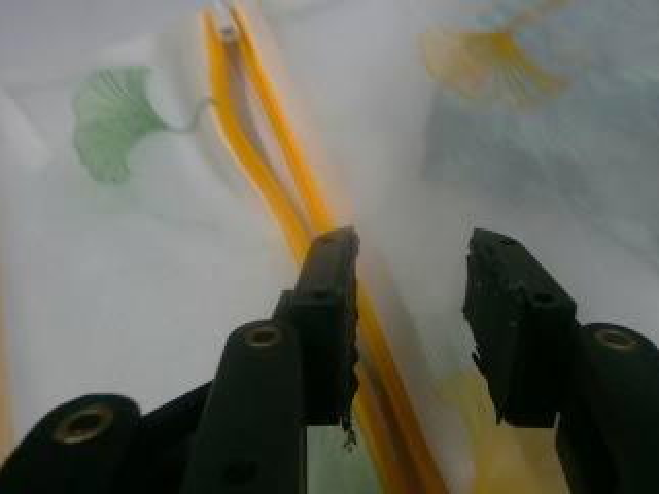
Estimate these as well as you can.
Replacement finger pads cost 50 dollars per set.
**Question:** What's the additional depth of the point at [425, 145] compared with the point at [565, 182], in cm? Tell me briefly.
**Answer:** That's about 2.1 centimeters.

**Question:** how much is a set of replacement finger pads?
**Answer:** 50 dollars

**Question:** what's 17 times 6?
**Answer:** 102

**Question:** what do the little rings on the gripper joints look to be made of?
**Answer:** Brass-coloured metal

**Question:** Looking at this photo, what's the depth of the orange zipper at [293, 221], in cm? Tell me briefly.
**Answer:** 14.7 centimeters or so.

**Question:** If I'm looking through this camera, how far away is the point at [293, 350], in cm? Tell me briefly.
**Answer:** The point at [293, 350] sits about 6.8 centimeters away.

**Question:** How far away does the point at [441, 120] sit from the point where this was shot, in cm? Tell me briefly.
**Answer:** It's roughly 15.6 centimeters from the lens.

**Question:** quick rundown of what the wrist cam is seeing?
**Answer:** Two dark gripper fingers are open over a whitish surface printed with green and yellow fan-shaped leaves. A yellow-orange zipper-like strip runs diagonally across it and passes behind the left finger. The picture is a bit blurry.

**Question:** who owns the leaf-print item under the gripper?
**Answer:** Can't tell from the photo

